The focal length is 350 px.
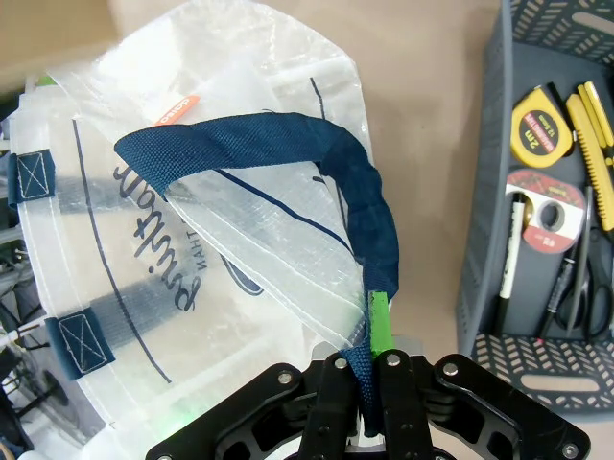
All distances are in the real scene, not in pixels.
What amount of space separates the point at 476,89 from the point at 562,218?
5.55 inches

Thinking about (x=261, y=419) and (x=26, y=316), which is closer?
(x=261, y=419)

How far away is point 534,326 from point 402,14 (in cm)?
33.7

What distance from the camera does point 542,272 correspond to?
0.289 m

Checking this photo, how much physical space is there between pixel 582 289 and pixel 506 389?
0.290 meters

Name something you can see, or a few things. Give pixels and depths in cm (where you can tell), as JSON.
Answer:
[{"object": "basket", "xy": [484, 239], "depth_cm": 20.1}, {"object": "yellow tape measure", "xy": [540, 126], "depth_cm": 24.4}, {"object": "tape roll", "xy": [537, 196], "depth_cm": 25.8}, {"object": "navy strap handle", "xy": [289, 139]}]

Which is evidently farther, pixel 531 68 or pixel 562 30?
pixel 531 68

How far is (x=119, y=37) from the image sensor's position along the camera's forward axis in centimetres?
35.3

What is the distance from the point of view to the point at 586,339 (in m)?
0.276

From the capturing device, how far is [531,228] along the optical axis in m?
0.266

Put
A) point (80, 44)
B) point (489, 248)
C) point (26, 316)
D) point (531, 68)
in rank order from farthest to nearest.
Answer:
point (26, 316) → point (80, 44) → point (531, 68) → point (489, 248)

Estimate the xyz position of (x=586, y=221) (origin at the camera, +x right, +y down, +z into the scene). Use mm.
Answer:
(264, -14, 254)

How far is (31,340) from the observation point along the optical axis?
1.830 m

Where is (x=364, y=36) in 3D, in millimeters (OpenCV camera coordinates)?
(52, -187, 285)

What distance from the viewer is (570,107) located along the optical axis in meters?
0.234

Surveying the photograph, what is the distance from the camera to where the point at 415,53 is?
27.7cm

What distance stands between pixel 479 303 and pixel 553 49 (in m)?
0.254

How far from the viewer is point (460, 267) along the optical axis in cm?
31.2
